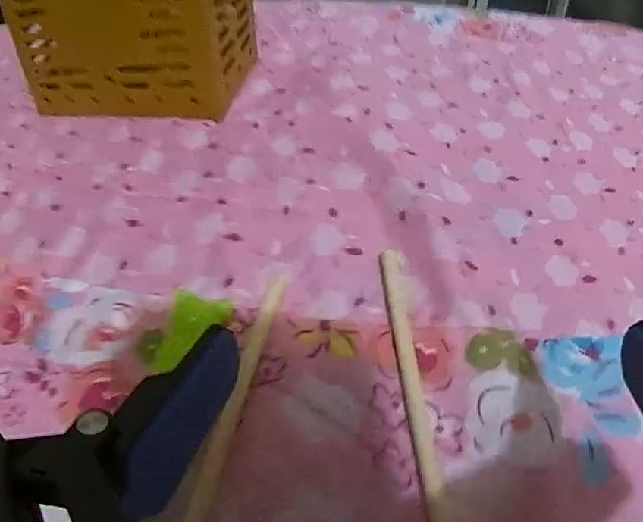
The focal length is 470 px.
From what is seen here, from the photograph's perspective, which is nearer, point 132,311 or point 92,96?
point 132,311

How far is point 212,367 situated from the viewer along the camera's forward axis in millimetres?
105

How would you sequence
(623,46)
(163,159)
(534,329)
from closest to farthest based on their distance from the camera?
(534,329) → (163,159) → (623,46)

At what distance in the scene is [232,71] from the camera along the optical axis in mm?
256

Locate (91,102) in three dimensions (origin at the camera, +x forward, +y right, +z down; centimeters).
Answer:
(25.9, -15.1, -9.1)

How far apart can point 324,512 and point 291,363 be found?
5.3 centimetres

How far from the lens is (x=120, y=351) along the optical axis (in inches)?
6.60

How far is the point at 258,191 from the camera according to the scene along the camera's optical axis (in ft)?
0.699

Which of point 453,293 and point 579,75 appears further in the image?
point 579,75

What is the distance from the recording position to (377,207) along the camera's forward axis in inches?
7.95

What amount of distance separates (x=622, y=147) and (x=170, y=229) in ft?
0.795

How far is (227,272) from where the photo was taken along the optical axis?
0.187m

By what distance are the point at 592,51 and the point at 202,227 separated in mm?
307

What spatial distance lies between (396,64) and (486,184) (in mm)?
118

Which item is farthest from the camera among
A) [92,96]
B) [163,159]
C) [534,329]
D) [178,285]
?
[92,96]

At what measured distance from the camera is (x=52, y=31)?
221 mm

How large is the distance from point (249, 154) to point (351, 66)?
9.9cm

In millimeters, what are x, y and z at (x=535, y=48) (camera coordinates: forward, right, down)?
(287, 152, -153)

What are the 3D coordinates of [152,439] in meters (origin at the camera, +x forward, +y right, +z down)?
(0.079, -0.033, 0.033)

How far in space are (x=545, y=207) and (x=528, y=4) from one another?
1281 millimetres

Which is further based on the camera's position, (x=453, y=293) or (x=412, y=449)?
(x=453, y=293)

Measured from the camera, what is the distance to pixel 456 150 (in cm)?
22.2

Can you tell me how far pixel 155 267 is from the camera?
191 millimetres
